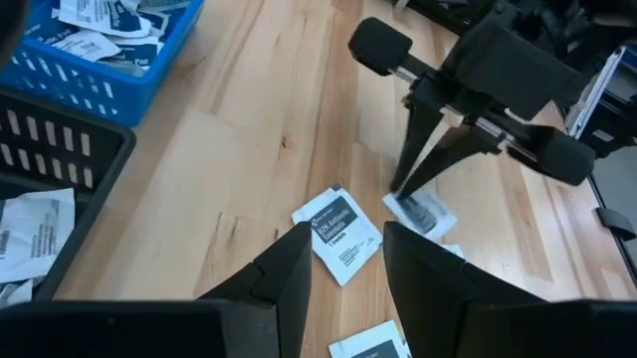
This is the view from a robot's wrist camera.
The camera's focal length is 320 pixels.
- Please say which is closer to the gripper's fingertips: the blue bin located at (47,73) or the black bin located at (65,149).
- The black bin
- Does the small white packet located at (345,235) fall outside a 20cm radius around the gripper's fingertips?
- No
